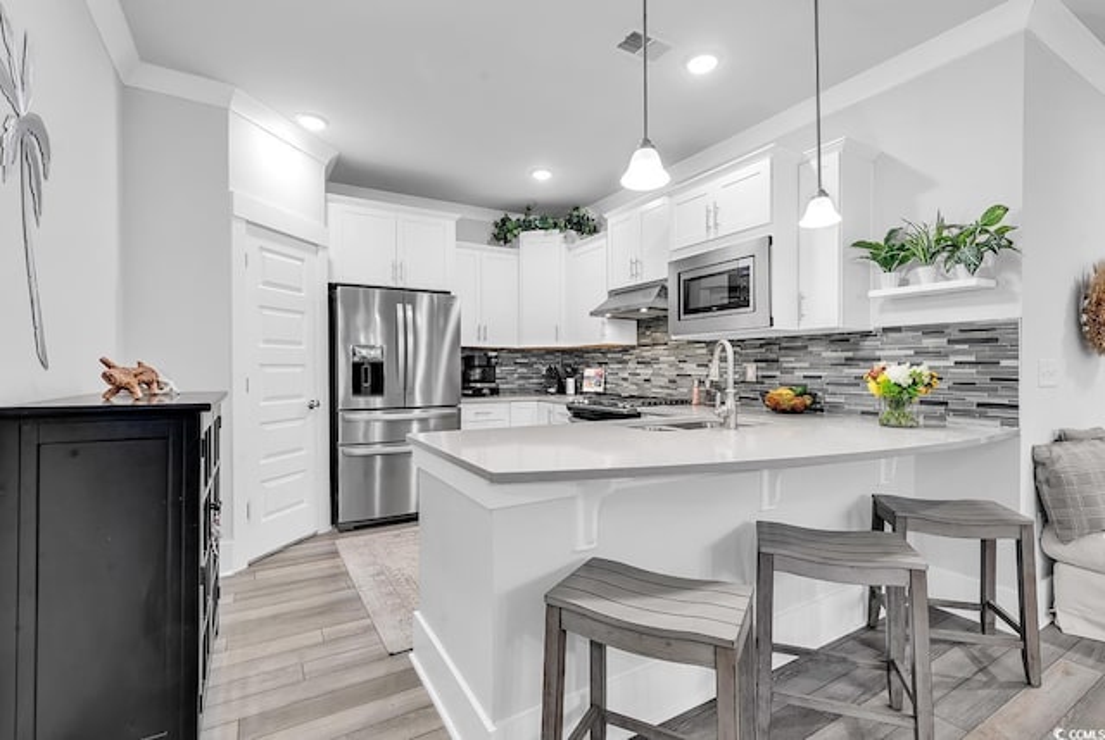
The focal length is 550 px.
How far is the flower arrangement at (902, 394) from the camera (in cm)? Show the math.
Opposite edges: (864, 380), (940, 380)
True size ~ 32.7 cm
Apparent size = 940 - 864 = 76 px
Distance = focal length * true size / apparent size = 550 * 32.7 / 76 = 236.6 cm
